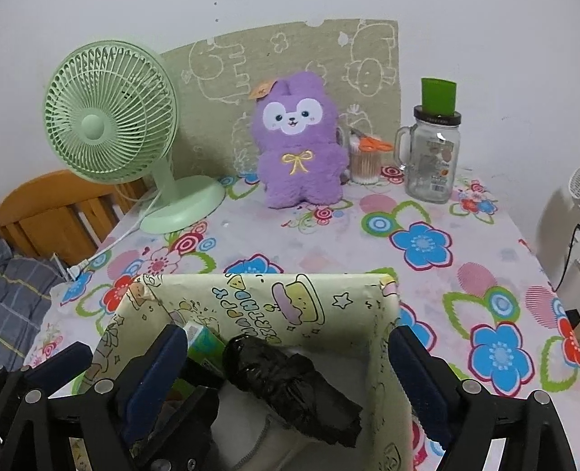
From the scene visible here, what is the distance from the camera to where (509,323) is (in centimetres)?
21.1

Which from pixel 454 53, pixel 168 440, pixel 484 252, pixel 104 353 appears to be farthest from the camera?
pixel 454 53

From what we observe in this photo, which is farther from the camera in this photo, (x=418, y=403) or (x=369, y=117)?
(x=369, y=117)

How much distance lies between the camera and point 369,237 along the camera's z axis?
0.347 meters

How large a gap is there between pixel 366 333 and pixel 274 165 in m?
0.280

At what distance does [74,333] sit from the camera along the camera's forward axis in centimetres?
27.4

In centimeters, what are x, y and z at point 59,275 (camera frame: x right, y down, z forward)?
(-78.6, 12.2, 70.1)

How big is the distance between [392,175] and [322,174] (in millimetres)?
156

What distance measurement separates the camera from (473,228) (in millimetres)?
331

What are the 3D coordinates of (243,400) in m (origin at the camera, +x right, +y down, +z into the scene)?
(-0.034, 0.119, 0.175)

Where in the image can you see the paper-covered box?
(384,350)

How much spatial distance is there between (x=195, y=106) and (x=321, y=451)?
549 mm

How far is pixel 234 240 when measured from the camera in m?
0.381

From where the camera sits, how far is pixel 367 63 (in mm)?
394

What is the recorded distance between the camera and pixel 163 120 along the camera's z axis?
0.306m

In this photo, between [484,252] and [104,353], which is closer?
[104,353]

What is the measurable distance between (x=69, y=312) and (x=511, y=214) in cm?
90.6

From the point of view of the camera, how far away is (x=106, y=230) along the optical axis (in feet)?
2.112
